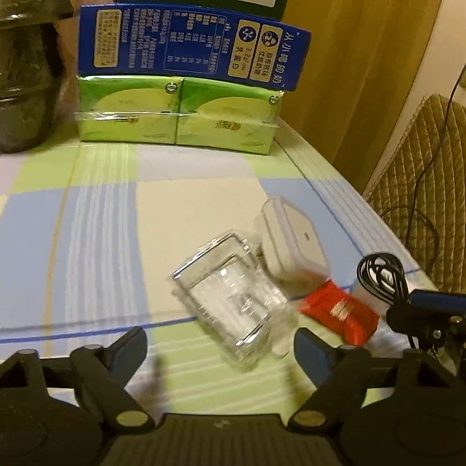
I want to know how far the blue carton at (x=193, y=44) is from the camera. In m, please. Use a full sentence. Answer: Relative to the camera, the blue carton at (x=193, y=44) sits at a depth of 0.288 metres.
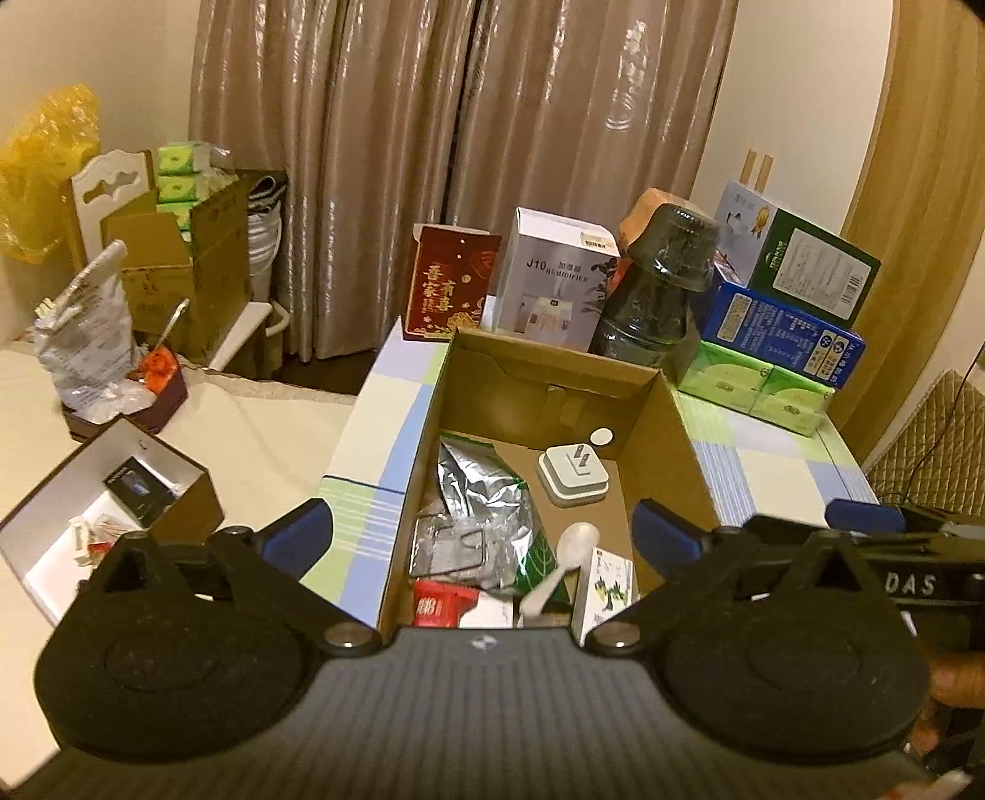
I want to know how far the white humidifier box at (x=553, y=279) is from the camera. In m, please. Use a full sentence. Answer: Relative to the camera, the white humidifier box at (x=553, y=279) sits at a depth of 0.572 metres.
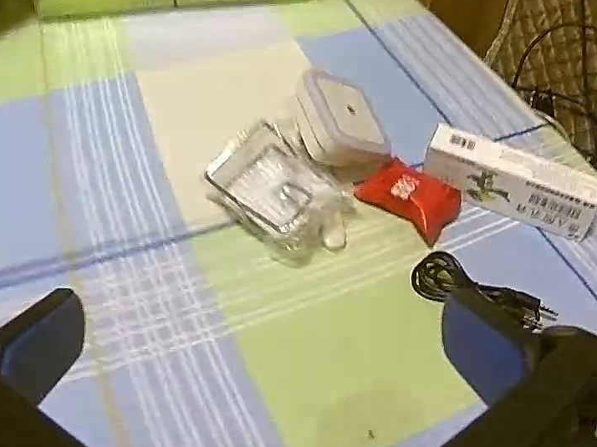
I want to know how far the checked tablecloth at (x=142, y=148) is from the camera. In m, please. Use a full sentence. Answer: Relative to the camera, the checked tablecloth at (x=142, y=148) sits at a depth of 0.445 metres.
